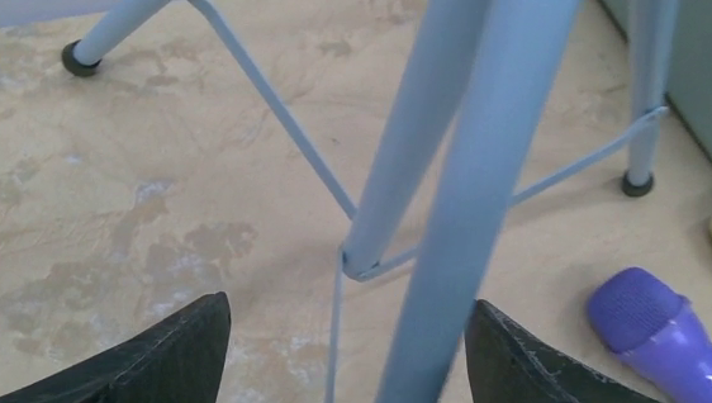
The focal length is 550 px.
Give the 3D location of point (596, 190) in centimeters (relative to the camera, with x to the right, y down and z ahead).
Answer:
(16.3, -0.7, 36.5)

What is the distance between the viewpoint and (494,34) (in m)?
0.089

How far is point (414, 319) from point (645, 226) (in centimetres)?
30.7

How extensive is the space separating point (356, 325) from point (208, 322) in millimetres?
176

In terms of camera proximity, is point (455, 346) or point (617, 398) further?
point (455, 346)

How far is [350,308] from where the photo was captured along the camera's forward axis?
0.298 metres

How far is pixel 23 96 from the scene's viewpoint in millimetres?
329

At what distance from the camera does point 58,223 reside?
0.295 meters

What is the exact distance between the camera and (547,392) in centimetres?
8.1

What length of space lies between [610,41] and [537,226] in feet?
0.646

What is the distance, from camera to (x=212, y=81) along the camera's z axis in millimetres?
356

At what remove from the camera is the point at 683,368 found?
27.4 centimetres

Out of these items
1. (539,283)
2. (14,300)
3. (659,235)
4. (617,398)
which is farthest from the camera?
(659,235)

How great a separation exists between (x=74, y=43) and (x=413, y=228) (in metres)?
0.229

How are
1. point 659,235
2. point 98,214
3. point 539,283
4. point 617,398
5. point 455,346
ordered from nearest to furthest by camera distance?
point 617,398 < point 455,346 < point 98,214 < point 539,283 < point 659,235

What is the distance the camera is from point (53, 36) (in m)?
0.354

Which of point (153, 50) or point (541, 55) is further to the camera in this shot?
point (153, 50)

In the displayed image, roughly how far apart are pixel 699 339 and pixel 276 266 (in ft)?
0.745

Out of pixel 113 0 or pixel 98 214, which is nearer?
pixel 98 214

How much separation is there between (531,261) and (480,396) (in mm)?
223

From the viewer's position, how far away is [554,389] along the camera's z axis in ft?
0.268

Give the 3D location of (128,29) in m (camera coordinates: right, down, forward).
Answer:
(-0.105, -0.079, 0.257)

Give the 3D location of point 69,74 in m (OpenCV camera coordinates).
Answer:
(-0.176, -0.078, 0.341)
